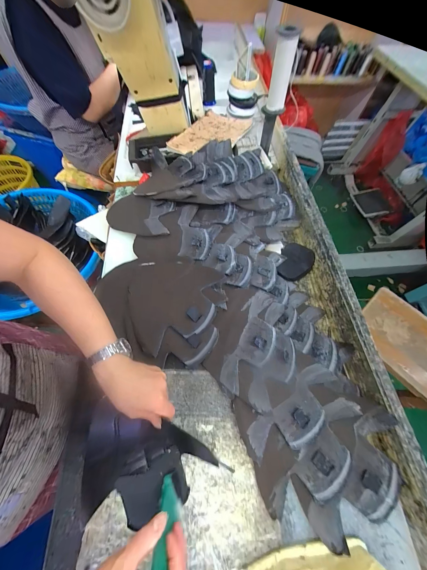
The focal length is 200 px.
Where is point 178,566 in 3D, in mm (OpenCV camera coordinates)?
(-36, 289, 205)

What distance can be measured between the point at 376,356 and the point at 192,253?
419 millimetres

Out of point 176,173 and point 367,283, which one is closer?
point 176,173

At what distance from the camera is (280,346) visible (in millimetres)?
393

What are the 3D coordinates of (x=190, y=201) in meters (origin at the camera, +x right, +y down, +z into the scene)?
(-0.058, -0.213, 0.505)

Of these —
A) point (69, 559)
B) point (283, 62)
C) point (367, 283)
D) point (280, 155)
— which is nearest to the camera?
point (69, 559)

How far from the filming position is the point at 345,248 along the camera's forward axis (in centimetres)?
213.5

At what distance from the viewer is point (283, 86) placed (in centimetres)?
52.6

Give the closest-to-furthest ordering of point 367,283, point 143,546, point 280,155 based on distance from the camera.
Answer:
point 143,546
point 280,155
point 367,283

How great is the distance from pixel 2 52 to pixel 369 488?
7.754ft

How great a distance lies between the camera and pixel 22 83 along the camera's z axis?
3.875 ft

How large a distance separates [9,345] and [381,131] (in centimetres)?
270.5

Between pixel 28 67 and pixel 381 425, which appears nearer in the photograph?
pixel 381 425

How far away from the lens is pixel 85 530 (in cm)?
27.5

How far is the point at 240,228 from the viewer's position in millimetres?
532

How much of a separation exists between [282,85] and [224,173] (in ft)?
0.870

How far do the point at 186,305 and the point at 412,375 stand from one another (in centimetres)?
76.9

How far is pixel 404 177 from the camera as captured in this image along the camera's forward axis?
134.5 cm

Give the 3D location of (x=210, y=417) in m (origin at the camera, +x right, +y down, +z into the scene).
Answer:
(-0.005, 0.225, 0.340)

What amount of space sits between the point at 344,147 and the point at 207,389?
2540 mm

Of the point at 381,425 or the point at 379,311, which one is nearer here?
the point at 381,425

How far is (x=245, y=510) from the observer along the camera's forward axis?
28.9cm

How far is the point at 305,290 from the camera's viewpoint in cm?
50.0
